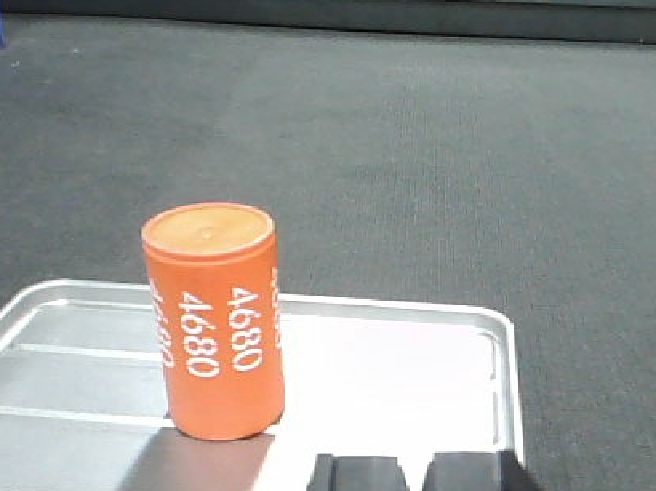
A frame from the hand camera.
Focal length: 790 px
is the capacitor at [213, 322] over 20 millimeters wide yes
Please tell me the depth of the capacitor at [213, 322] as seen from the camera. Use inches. 11.0
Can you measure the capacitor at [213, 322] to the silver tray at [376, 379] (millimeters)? 87
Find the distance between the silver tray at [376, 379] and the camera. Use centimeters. 34.0
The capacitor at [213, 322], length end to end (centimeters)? 9.0
